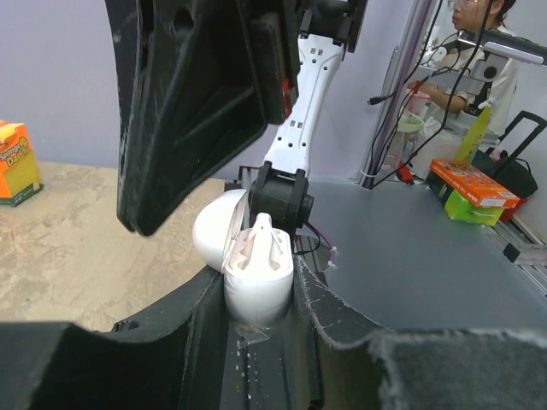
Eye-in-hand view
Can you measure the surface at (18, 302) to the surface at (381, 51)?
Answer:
Around 0.719 m.
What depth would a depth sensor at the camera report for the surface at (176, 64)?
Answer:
0.118 m or so.
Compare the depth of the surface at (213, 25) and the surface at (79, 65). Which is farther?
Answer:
The surface at (79, 65) is the farther one.
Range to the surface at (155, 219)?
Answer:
0.134 m from the camera.
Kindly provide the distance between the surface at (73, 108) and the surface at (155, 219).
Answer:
That's roughly 0.677 m.
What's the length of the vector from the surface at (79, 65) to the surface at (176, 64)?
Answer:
About 0.649 m, straight-line.
